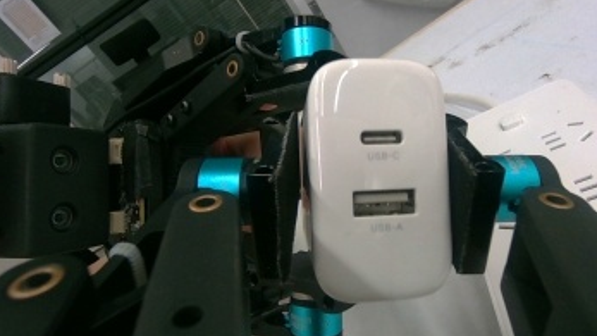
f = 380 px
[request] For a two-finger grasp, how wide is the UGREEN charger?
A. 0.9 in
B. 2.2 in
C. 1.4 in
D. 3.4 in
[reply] C. 1.4 in
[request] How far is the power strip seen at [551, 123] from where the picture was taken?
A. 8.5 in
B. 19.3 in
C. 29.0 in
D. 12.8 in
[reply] A. 8.5 in
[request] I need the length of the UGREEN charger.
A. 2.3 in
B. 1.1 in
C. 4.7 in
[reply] A. 2.3 in
